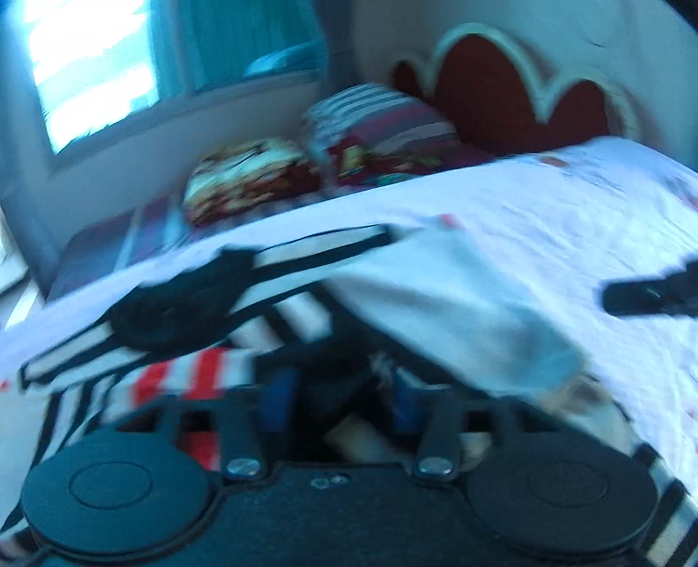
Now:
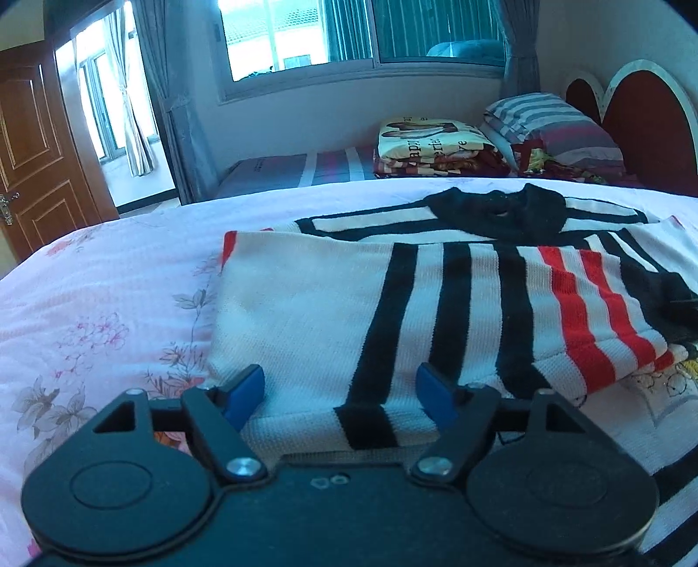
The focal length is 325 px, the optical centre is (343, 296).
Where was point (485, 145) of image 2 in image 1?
[292, 160]
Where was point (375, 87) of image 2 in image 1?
[189, 122]
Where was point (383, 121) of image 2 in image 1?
[203, 154]
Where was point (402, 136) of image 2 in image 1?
[213, 171]
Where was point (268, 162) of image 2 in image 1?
[100, 229]
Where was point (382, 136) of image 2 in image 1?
[193, 177]
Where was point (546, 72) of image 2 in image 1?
[366, 61]
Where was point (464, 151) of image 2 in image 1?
[270, 172]
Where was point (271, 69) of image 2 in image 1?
[88, 132]
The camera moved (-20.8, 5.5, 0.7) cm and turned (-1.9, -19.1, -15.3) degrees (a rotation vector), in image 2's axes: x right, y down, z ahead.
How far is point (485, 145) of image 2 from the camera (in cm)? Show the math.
Same point in image 1: (292, 160)
Lens distortion: too large to triangulate
Estimated depth ~ 94.7 cm
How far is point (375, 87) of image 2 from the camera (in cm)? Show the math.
Same point in image 1: (189, 122)
Lens distortion: too large to triangulate
Estimated depth ~ 135.4 cm
